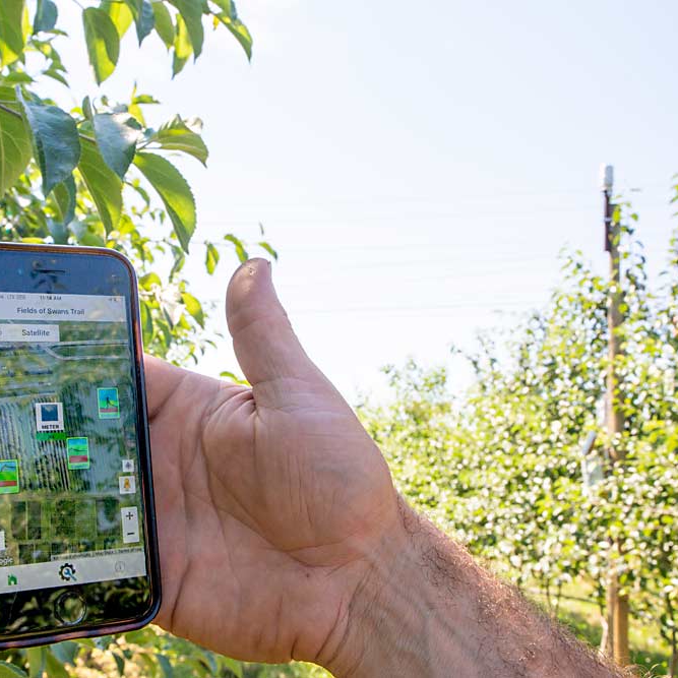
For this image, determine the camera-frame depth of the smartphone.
489 mm

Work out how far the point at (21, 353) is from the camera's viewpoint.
492 mm

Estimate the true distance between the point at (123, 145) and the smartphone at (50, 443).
109 mm

